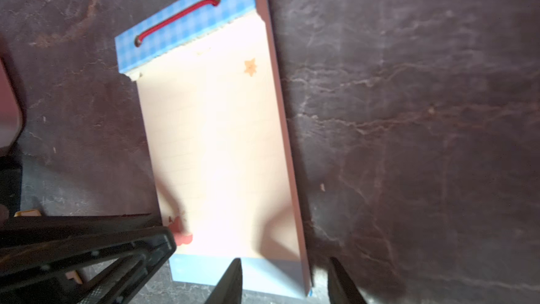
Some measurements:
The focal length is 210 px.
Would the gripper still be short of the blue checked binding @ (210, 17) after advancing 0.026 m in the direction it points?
yes
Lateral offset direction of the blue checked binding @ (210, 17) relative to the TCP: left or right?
From what I can see, left.
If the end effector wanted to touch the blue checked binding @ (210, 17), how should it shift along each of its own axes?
Shift 0.034 m to the left, 0.098 m up and 0.048 m forward.
